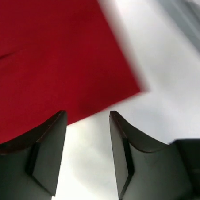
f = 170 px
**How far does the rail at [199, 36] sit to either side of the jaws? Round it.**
12 cm to the right

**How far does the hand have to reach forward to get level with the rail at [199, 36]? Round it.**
8 cm

